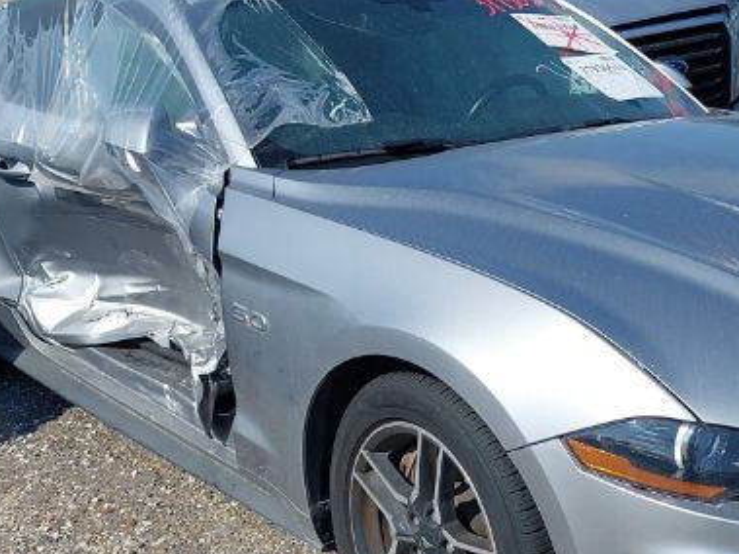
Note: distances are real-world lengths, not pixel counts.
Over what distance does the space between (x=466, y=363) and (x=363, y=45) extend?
4.79 ft

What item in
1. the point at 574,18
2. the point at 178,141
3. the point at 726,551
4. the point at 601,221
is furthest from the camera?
the point at 574,18

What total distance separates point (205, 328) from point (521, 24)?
1.38 metres

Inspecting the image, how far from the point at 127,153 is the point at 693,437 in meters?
2.02

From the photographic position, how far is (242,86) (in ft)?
11.8

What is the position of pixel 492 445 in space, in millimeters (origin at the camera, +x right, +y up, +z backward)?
(237, -325, -2580)

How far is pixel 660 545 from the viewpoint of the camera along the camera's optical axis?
2335 millimetres

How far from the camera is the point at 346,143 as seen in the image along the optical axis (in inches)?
138

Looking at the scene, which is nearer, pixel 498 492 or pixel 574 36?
pixel 498 492

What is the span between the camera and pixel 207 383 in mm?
3528

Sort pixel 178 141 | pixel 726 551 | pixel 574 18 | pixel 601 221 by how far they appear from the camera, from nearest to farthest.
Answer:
pixel 726 551 < pixel 601 221 < pixel 178 141 < pixel 574 18

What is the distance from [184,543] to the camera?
384cm

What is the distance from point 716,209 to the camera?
301cm

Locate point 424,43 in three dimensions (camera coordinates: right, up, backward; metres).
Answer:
(0.16, 0.65, -3.90)

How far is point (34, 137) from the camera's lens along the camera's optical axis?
14.2ft

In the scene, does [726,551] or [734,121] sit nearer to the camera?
[726,551]

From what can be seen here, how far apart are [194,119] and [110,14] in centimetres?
72

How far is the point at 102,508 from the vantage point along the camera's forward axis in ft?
13.5

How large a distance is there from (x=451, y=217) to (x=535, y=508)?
753 mm

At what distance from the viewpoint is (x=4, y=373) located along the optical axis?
5.36 meters

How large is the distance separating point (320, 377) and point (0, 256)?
193 cm

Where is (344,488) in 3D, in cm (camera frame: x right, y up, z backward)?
(-6, -48, -306)

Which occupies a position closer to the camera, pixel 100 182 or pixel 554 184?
pixel 554 184
